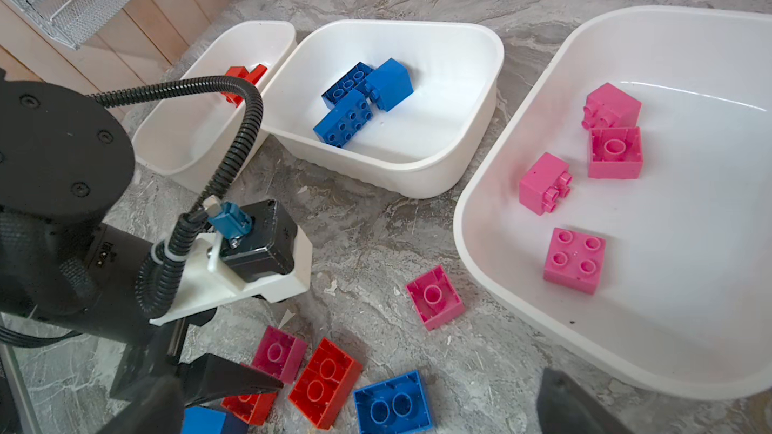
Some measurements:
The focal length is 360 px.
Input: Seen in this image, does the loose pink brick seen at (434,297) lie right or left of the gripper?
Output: right
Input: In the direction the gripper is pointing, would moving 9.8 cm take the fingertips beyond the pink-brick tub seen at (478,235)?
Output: no
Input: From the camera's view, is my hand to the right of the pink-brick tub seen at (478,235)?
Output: no
